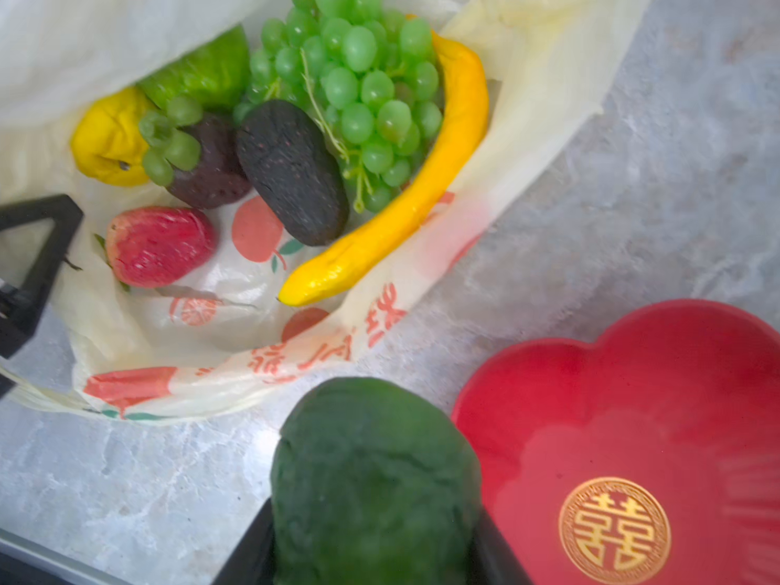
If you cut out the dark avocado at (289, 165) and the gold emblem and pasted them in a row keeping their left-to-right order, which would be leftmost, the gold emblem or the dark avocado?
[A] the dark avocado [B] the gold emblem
A
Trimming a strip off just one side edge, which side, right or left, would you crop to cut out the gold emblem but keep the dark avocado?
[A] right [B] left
A
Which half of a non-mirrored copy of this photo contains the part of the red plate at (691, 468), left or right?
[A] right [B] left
A
